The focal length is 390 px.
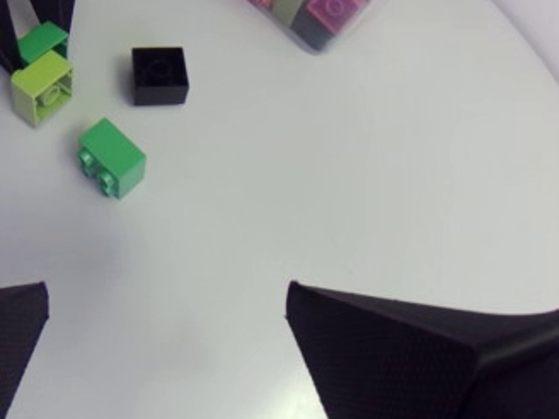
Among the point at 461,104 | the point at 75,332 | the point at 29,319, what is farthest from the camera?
the point at 461,104

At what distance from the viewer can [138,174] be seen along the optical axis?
0.192 meters

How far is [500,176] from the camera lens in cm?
34.0

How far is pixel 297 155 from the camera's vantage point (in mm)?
252

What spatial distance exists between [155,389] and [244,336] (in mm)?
56

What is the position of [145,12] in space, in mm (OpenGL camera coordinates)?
(-90, 144, -244)

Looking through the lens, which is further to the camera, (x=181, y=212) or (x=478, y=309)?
(x=478, y=309)

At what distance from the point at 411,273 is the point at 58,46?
0.274m

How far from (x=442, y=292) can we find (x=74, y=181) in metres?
0.261

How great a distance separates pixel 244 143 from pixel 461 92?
0.252 m

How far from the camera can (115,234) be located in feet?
0.635

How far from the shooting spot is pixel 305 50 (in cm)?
28.5

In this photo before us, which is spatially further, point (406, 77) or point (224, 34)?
point (406, 77)

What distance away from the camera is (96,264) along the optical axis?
18.5 centimetres

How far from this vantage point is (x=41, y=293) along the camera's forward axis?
8.8 cm

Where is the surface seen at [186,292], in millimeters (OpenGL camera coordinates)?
(-48, -45, -200)

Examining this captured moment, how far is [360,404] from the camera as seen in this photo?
0.244 ft

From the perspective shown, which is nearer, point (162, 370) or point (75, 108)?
point (162, 370)

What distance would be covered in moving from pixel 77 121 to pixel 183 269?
10.8 cm

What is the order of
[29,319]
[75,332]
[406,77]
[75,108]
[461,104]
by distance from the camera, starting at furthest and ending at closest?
[461,104]
[406,77]
[75,108]
[75,332]
[29,319]

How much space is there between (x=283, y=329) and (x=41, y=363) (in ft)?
0.438

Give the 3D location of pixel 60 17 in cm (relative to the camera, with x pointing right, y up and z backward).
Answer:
(-12.0, 11.3, -17.8)

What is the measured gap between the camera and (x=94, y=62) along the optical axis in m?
0.217
